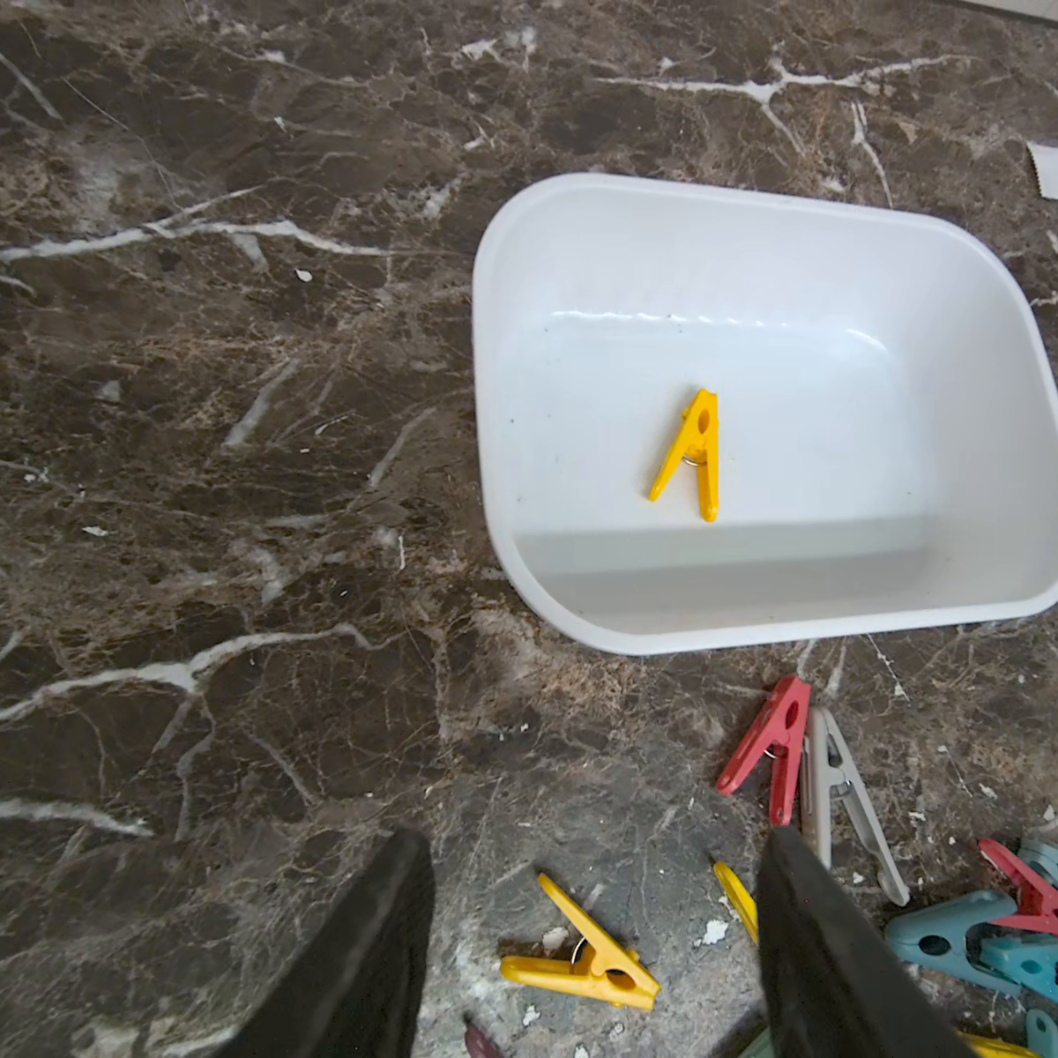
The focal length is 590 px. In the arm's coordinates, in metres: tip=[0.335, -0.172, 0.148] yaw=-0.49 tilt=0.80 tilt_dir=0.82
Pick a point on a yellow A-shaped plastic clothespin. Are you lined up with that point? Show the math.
Yellow A-shaped plastic clothespin: at (608, 975)
Where the gripper would land if it went straight down: (495, 784)
Offset right in the image ~ 0.043 m
Offset up in the image ~ -0.061 m
Image right, in the arm's axes = (cos(yaw), sin(yaw)) = (cos(-0.49), sin(-0.49)) = (0.882, -0.471)
Image up, in the arm's axes = (-sin(yaw), cos(yaw)) = (0.471, 0.882)
Move = offset right * image right + offset up * image up = 0.043 * (0.882, -0.471) + (-0.061) * (0.471, 0.882) = (0.009, -0.074) m
New position = tip + move = (0.335, -0.172) + (0.009, -0.074) = (0.344, -0.246) m
Distance to move = sqrt(0.009**2 + (-0.074)**2) = 0.075 m
Lined up (within 0.02 m)? 0.075 >= 0.02, so no
